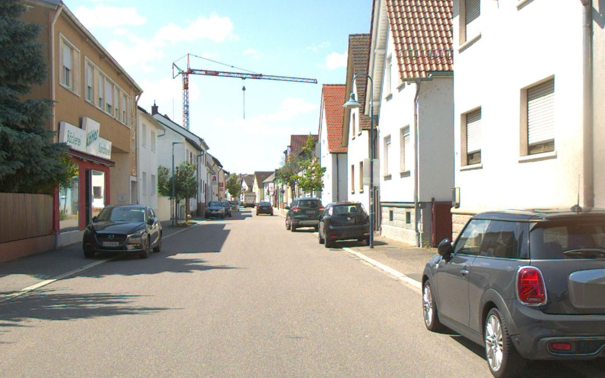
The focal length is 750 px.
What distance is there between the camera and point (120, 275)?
51.9 feet

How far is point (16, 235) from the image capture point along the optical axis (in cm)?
1966

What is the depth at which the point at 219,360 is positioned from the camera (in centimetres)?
729

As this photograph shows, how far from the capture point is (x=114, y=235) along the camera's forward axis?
20387mm

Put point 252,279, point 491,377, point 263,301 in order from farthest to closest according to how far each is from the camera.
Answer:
point 252,279
point 263,301
point 491,377

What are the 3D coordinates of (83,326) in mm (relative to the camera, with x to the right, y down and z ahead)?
(-2724, 1626, 9193)

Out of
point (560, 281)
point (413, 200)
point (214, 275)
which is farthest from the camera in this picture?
point (413, 200)

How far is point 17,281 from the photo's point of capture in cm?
1459

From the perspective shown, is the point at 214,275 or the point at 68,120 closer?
the point at 214,275

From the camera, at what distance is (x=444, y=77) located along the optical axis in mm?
23688

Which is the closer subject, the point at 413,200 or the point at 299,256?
the point at 299,256

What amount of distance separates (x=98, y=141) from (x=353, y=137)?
15.8 metres

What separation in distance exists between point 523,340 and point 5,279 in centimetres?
1154

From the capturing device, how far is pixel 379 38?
29570 mm

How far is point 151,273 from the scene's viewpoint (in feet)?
53.2

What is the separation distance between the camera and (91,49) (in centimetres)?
3032

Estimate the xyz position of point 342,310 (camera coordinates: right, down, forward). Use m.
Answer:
(0.55, 1.62, 10.48)

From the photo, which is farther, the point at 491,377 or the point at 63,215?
the point at 63,215

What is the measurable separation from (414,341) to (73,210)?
20980mm

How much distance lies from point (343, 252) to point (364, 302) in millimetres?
11816

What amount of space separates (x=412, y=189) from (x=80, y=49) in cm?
1349

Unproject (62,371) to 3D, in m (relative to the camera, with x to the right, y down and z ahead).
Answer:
(-2.16, 1.57, 6.67)

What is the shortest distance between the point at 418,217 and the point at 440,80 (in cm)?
416
